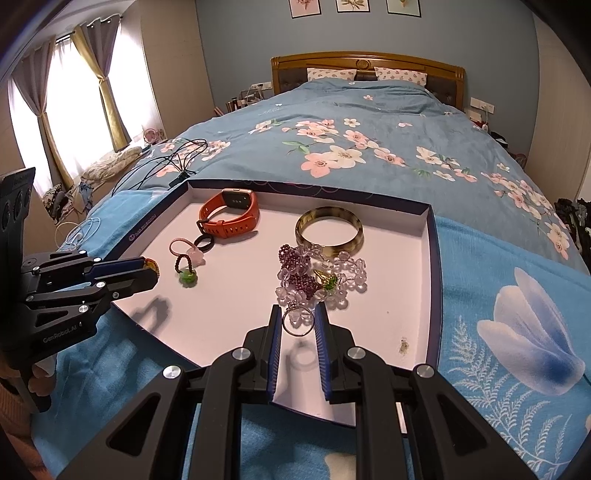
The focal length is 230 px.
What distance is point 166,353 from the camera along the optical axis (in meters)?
0.140

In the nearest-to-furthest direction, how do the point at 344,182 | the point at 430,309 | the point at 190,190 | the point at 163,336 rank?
1. the point at 430,309
2. the point at 163,336
3. the point at 190,190
4. the point at 344,182

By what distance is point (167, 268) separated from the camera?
0.201 meters

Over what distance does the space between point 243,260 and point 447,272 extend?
0.177 meters

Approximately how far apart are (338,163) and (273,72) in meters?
2.086

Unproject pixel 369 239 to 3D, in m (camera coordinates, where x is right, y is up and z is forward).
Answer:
(0.066, 0.015, 0.199)

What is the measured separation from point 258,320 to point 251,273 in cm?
4.5

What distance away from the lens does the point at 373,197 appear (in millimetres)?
200

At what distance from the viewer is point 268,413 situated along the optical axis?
0.110 meters

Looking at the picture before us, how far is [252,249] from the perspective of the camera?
206mm

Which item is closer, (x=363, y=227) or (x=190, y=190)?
(x=363, y=227)

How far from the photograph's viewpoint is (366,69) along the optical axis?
1.368 metres

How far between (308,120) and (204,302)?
0.699m

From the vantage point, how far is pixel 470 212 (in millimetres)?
332

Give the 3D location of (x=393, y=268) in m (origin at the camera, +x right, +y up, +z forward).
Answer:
(0.079, -0.010, 0.174)

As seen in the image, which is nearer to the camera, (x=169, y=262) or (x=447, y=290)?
(x=447, y=290)

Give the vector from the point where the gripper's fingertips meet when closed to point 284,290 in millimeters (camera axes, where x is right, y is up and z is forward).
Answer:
(-10, 11, 36)

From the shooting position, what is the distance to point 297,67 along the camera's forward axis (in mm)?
1571

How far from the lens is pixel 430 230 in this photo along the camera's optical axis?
169 millimetres

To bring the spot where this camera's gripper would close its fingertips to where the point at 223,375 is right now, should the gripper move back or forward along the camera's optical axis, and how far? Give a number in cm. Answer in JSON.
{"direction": "back", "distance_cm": 6.4}

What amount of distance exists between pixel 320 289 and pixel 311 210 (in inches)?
3.70

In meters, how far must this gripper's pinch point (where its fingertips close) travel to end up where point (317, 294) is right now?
0.034

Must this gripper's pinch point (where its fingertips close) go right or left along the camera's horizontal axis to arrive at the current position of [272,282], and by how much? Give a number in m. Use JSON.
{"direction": "left", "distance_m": 0.020}

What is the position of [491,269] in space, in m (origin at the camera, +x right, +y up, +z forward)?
(0.182, -0.013, 0.153)

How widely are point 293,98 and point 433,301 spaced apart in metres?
1.612

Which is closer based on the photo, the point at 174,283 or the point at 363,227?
the point at 174,283

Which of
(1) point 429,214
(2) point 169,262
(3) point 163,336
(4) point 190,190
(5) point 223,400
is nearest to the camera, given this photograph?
(5) point 223,400
